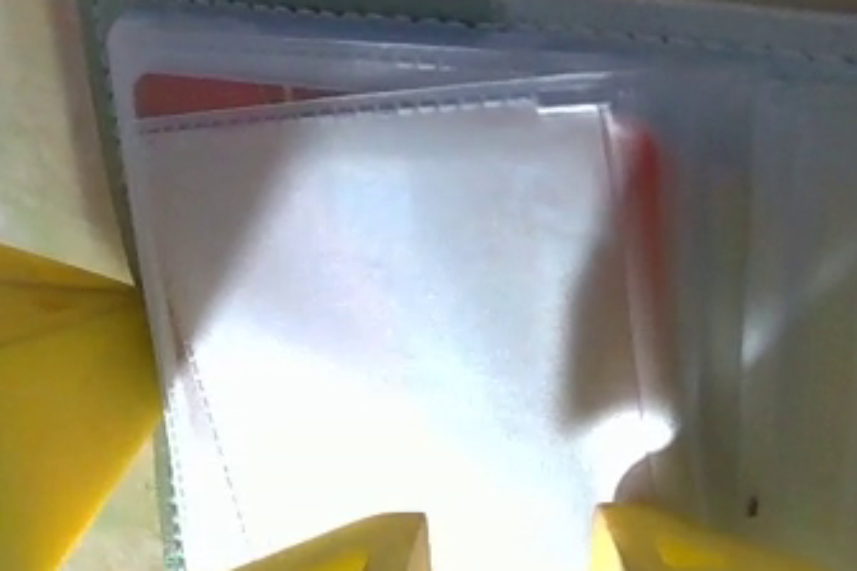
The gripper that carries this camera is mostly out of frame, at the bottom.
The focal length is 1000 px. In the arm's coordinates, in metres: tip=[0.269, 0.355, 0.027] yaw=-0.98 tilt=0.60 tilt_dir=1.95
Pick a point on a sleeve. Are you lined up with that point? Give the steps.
Sleeve: at (388, 294)
Going straight down, the gripper lands at: (533, 537)
Error right in the image ≈ -0.013 m
Error up in the image ≈ 0.023 m
Image right, in the arm's axes = (cos(yaw), sin(yaw)) = (cos(-0.98), sin(-0.98)) = (0.557, -0.830)
Image up, in the arm's axes = (-sin(yaw), cos(yaw)) = (0.830, 0.557)
Move = error right · image right + error up · image up = -0.013 · (0.557, -0.830) + 0.023 · (0.830, 0.557) = (0.012, 0.024) m
New position = tip + move = (0.269, 0.355) + (0.012, 0.024) = (0.281, 0.379) m
Distance to move = √(0.012² + 0.024²) = 0.027 m
Lined up (within 0.02 m)? 0.027 ≥ 0.02, so no
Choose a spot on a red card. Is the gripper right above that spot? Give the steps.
Red card: at (197, 95)
Going straight down, the gripper lands at: (533, 537)
Error right in the image ≈ -0.035 m
Error up in the image ≈ 0.041 m
Image right, in the arm's axes = (cos(yaw), sin(yaw)) = (cos(-0.98), sin(-0.98)) = (0.557, -0.830)
Image up, in the arm's axes = (-sin(yaw), cos(yaw)) = (0.830, 0.557)
Move = error right · image right + error up · image up = -0.035 · (0.557, -0.830) + 0.041 · (0.830, 0.557) = (0.015, 0.052) m
New position = tip + move = (0.269, 0.355) + (0.015, 0.052) = (0.284, 0.407) m
Distance to move = √(0.015² + 0.052²) = 0.054 m
Lined up (within 0.02 m)? 0.054 ≥ 0.02, so no
